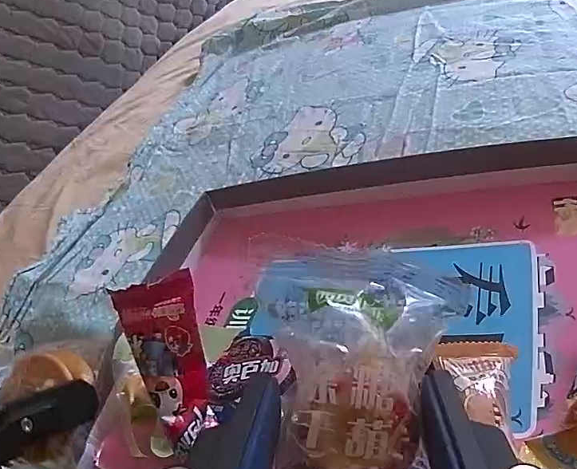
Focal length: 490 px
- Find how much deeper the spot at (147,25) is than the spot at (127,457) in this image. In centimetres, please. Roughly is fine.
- 70cm.
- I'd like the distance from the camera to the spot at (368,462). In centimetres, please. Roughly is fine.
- 12cm.
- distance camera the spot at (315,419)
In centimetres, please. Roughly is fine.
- 12cm.
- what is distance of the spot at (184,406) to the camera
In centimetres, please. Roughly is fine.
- 19cm.
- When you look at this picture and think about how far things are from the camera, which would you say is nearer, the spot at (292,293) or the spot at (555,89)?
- The spot at (292,293).
